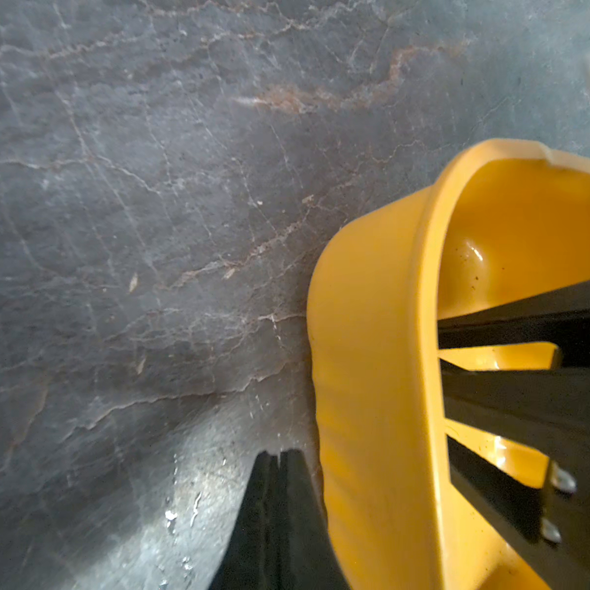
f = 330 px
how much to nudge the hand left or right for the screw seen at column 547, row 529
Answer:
right: 8.6 cm
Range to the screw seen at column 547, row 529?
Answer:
around 10.4 cm
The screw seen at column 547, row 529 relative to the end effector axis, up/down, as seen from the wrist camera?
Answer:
down: 2.3 cm
